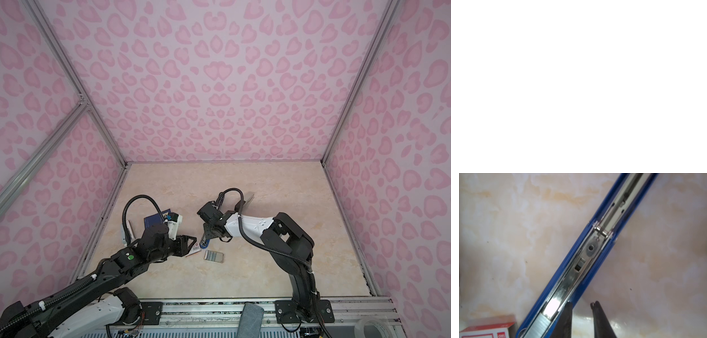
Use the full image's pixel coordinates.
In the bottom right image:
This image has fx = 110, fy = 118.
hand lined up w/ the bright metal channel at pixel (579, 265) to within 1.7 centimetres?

No

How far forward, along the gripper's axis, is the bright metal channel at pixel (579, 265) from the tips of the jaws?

18 millimetres

